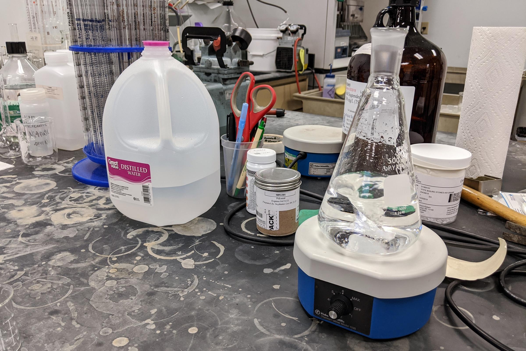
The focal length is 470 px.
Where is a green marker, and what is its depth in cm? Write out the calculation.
Position in the image: (252, 145)
Endpoints: (234, 195), (264, 118)
Apparent size = √((264 − 234)² + (195 − 118)²) = 83 px
True size ≈ 12.8 cm
Depth = focal length × true size ÷ apparent size = 470 × 12.8 ÷ 83 = 72.5 cm
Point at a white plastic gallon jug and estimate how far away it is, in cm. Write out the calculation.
Position in the image: (161, 141)
Endpoints: (153, 41), (167, 224)
Apparent size = √((167 − 153)² + (224 − 41)²) = 184 px
True size ≈ 24.6 cm
Depth = focal length × true size ÷ apparent size = 470 × 24.6 ÷ 184 = 62.8 cm
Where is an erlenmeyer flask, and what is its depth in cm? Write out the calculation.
Position in the image: (376, 163)
Endpoints: (366, 252), (388, 28)
Apparent size = √((388 − 366)² + (252 − 28)²) = 225 px
True size ≈ 23.8 cm
Depth = focal length × true size ÷ apparent size = 470 × 23.8 ÷ 225 = 49.7 cm
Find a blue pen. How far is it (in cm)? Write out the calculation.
Position in the image: (237, 144)
Endpoints: (229, 188), (246, 102)
Apparent size = √((246 − 229)² + (188 − 102)²) = 88 px
True size ≈ 13.2 cm
Depth = focal length × true size ÷ apparent size = 470 × 13.2 ÷ 88 = 70.5 cm
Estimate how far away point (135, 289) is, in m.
0.528
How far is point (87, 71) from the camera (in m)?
0.737
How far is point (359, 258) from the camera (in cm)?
46.9
